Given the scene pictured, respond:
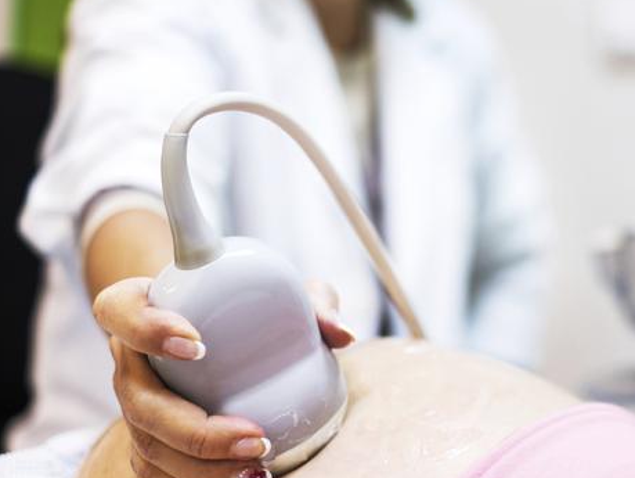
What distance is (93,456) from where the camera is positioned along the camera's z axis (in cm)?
46

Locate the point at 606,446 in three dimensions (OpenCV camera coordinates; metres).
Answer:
(0.12, 0.09, 0.39)

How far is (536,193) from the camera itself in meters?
1.33

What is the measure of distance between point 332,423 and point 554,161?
120 cm

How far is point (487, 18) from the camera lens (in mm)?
1576

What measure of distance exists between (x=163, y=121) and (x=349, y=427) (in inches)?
14.1

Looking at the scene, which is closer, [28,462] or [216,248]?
[216,248]

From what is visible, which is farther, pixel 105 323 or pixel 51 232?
pixel 51 232

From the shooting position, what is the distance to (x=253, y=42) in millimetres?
932

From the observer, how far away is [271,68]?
98cm

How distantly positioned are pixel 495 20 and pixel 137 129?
1.02 meters

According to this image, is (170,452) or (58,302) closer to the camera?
(170,452)

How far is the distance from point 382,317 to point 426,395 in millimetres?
531

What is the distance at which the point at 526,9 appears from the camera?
1.55m

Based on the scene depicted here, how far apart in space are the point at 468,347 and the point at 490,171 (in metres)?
0.25

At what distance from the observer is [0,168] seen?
1196 millimetres

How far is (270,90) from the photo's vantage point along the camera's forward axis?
95 cm

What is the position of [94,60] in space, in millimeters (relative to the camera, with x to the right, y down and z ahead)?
(-185, -148, 799)

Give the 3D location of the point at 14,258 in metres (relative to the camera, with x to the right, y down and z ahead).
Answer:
(-0.38, 0.02, 1.19)

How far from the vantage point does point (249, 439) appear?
1.23 ft

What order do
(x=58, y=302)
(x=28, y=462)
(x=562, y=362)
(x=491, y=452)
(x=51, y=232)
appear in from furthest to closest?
(x=562, y=362)
(x=58, y=302)
(x=51, y=232)
(x=28, y=462)
(x=491, y=452)

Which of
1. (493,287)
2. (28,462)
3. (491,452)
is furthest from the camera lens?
(493,287)

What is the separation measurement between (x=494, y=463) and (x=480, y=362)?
0.09m
